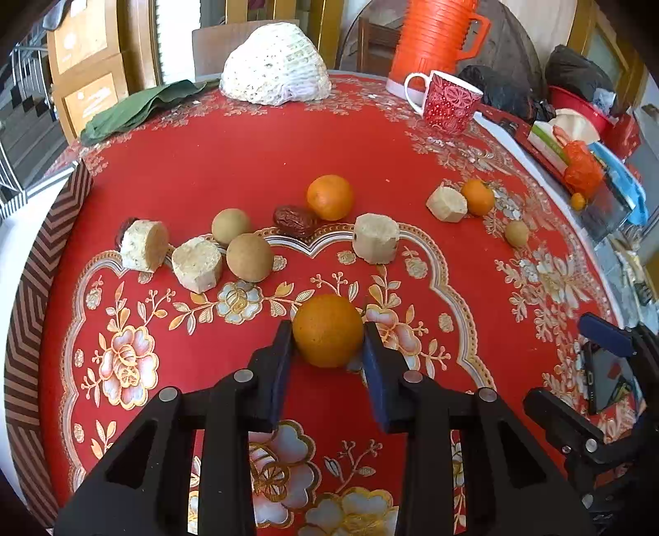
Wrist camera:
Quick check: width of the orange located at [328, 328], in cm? 3.1 centimeters
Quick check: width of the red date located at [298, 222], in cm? 1.9 centimeters
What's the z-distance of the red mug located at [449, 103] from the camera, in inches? 10.5 inches
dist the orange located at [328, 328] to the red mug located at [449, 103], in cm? 34.9 centimeters
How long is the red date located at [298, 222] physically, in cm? 2.8 centimeters
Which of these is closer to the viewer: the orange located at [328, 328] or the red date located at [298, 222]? The orange
